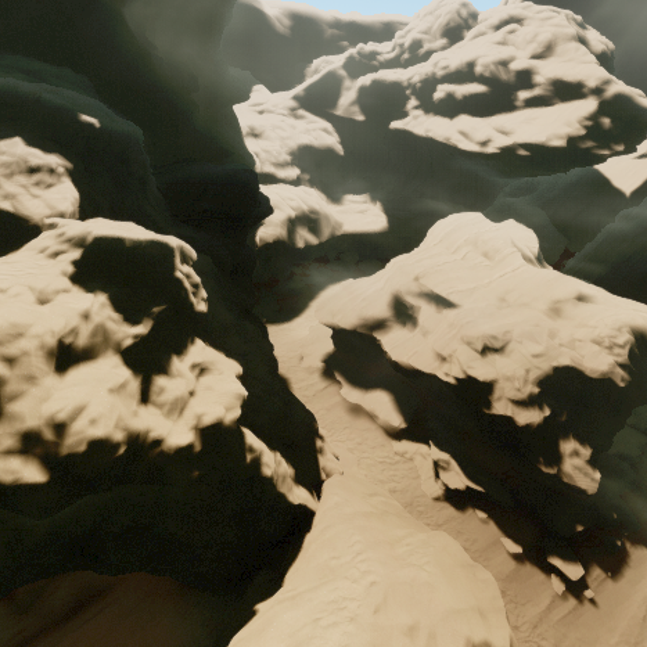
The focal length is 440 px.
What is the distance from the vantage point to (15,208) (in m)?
12.5

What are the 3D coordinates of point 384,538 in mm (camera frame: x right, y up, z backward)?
(1555, -5747, -12972)

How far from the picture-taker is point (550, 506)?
19.0 meters

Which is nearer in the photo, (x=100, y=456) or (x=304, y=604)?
(x=100, y=456)

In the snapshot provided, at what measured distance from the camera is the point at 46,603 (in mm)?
16818

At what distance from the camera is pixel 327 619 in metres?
9.77

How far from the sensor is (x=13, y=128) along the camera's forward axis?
14.4 metres

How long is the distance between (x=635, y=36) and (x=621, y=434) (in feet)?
254

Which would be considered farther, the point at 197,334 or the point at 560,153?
the point at 560,153

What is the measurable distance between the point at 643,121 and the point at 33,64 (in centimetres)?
4222

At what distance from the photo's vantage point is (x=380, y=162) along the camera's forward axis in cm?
5065

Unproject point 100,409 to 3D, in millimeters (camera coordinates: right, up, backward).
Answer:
(-4626, -1734, -8900)

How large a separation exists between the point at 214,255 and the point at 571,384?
17.2 meters

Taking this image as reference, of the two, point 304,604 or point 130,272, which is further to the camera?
point 130,272

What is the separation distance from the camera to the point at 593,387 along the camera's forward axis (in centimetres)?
2091

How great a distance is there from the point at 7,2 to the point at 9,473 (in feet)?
85.1

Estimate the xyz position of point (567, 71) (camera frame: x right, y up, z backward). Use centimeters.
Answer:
(1996, 2106, -3713)

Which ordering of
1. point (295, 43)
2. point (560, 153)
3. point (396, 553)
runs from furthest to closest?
point (295, 43) > point (560, 153) > point (396, 553)

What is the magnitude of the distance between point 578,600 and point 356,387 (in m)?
11.5

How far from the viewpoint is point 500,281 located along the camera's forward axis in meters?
24.8

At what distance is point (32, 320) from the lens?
8.95 meters

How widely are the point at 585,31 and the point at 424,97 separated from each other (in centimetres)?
1639

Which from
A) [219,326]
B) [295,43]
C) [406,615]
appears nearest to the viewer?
[406,615]
